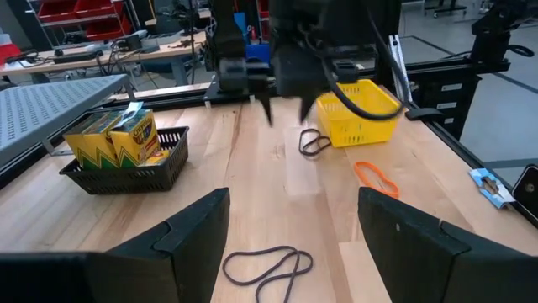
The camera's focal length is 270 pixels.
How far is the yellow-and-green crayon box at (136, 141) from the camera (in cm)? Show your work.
Actual size ≈ 6.1 cm
Endpoints: (130, 119), (142, 163)
Size in pixels = sqrt((142 - 130)^2 + (163 - 119)^2) = 46 px
Depth = focal length * actual size / size in pixels = 270 * 6.1 / 46 = 35.8 cm
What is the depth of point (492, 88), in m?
2.41
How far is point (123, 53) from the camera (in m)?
1.78
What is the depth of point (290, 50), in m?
0.31
